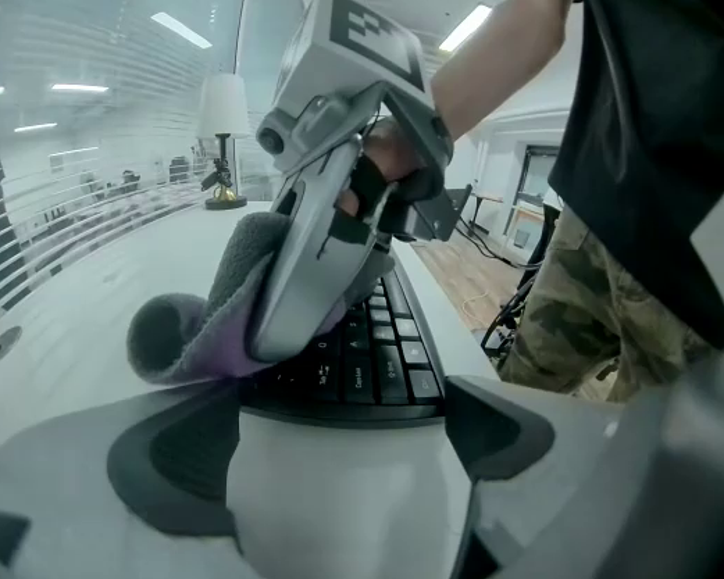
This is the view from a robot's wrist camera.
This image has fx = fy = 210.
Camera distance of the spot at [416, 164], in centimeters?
11.2 cm.
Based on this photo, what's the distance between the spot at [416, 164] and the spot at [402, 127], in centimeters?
2.4 cm.
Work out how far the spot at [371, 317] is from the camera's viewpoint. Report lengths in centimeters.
16.7 cm.
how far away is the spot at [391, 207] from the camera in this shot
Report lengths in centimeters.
13.8 cm.
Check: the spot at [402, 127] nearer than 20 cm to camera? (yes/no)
Yes.
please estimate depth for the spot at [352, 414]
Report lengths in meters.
0.105 m.
